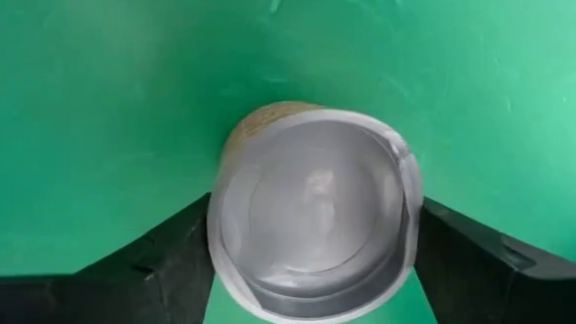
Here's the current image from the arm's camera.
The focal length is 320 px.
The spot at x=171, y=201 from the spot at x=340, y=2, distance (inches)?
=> 4.8 in
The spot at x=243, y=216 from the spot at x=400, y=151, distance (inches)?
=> 2.0 in
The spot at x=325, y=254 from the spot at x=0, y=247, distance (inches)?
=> 6.4 in
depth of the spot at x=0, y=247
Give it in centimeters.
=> 15.9 cm
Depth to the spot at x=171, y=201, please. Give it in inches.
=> 6.2 in
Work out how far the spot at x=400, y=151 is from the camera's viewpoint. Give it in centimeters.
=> 9.6 cm
